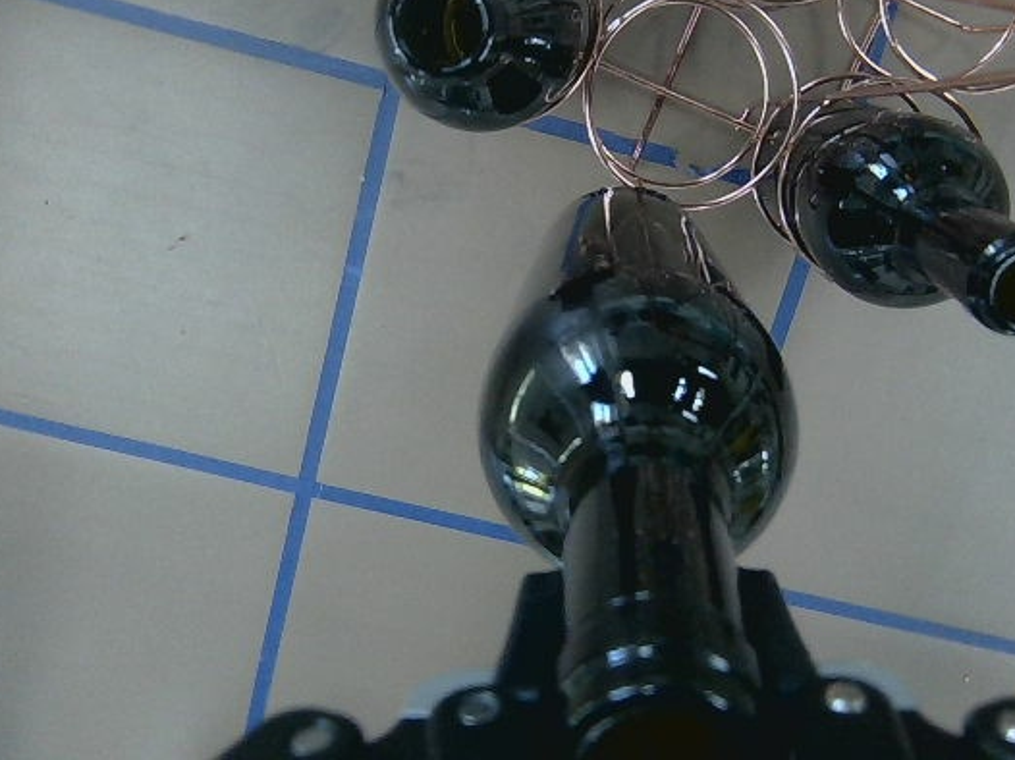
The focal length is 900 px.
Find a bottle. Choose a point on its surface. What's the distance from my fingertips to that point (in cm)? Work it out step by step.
Where the fingertips would meet: pixel (643, 620), depth ≈ 16.0 cm
Bottle: pixel (896, 201), depth ≈ 30.6 cm
Ahead = object depth - fingertip depth = 30.6 - 16.0 = 14.6 cm
Right of the fingertips ≈ 9.7 cm
Down from the fingertips ≈ -9.0 cm
Total distance = sqrt(ahead^2 + right^2 + down^2) = sqrt(14.6^2 + 9.7^2 + (-9.0)^2) = 19.7 cm
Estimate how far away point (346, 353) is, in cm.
50.6
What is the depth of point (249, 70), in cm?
46.6
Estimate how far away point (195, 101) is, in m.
0.47
